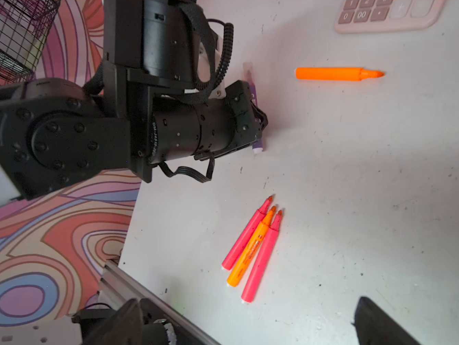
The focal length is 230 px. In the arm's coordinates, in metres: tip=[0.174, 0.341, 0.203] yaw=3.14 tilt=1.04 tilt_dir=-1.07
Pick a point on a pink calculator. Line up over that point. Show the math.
Pink calculator: pixel (388, 1)
Where the gripper would land: (361, 291)
Error right in the image ≈ 0.092 m
Error up in the image ≈ 0.296 m
Image right, in the arm's axes = (cos(yaw), sin(yaw)) = (cos(3.14), sin(3.14)) = (-1.000, 0.002)
Image up, in the arm's axes = (-sin(yaw), cos(yaw)) = (-0.002, -1.000)
Move = error right × image right + error up × image up = 0.092 × (-1.000, 0.002) + 0.296 × (-0.002, -1.000) = (-0.093, -0.296) m
New position = tip + move = (0.174, 0.341) + (-0.093, -0.296) = (0.081, 0.045) m
Length of the move = √((-0.093)² + (-0.296)²) = 0.310 m
Lined up already (within 0.02 m)? 0.310 ≥ 0.02, so no
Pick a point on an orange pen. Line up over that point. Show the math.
Orange pen: pixel (242, 264)
Where the gripper would land: (361, 291)
Error right in the image ≈ -0.142 m
Error up in the image ≈ 0.029 m
Image right, in the arm's axes = (cos(yaw), sin(yaw)) = (cos(3.14), sin(3.14)) = (-1.000, 0.002)
Image up, in the arm's axes = (-sin(yaw), cos(yaw)) = (-0.002, -1.000)
Move = error right × image right + error up × image up = -0.142 × (-1.000, 0.002) + 0.029 × (-0.002, -1.000) = (0.142, -0.029) m
New position = tip + move = (0.174, 0.341) + (0.142, -0.029) = (0.316, 0.312) m
Length of the move = √(0.142² + (-0.029)²) = 0.145 m
Lined up already (within 0.02 m)? 0.145 ≥ 0.02, so no
